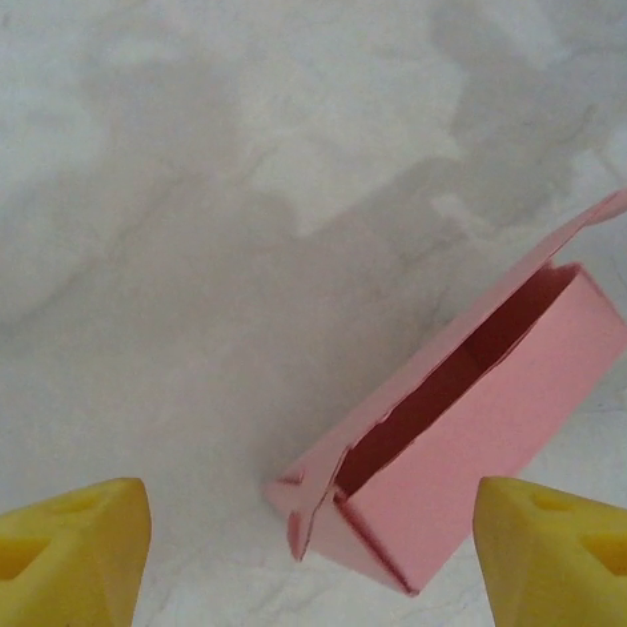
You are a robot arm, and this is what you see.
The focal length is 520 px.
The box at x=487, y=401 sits 12cm from the gripper's fingertips.
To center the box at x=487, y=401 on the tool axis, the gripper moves 7cm right and 4cm down.
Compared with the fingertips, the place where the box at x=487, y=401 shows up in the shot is higher.
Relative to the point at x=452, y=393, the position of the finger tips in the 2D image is lower.
